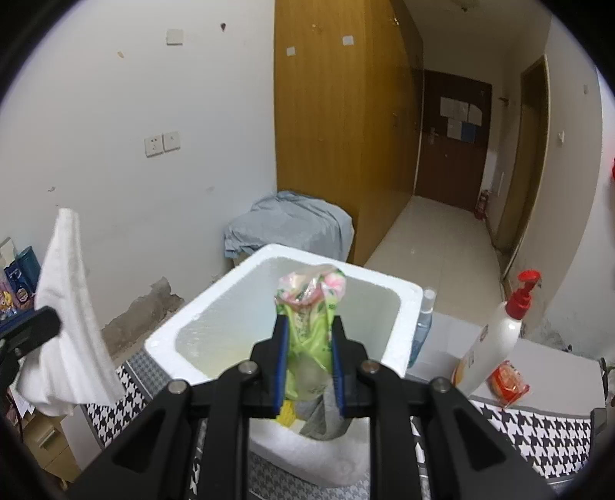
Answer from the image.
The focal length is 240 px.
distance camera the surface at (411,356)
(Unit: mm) About 287 mm
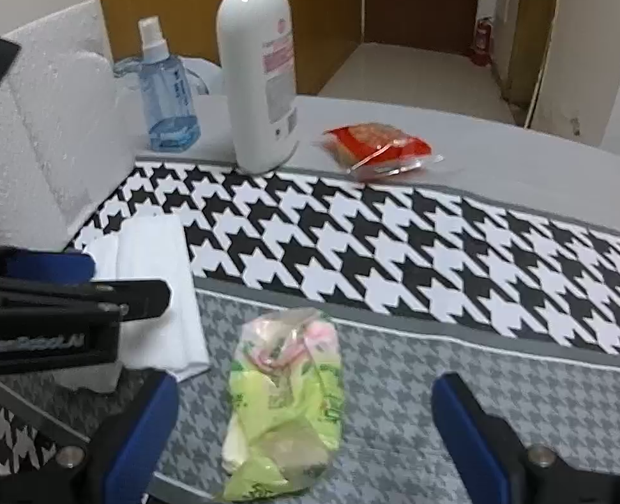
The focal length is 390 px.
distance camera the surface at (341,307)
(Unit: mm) About 204 mm
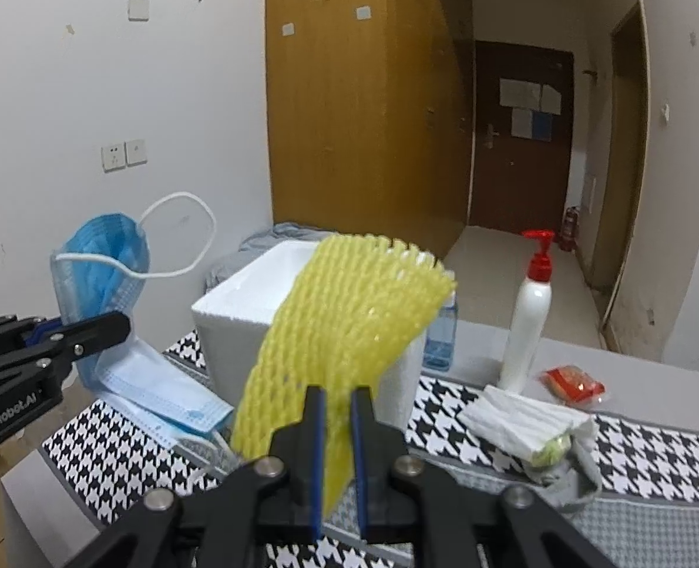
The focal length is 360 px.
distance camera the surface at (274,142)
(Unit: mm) About 1556 mm
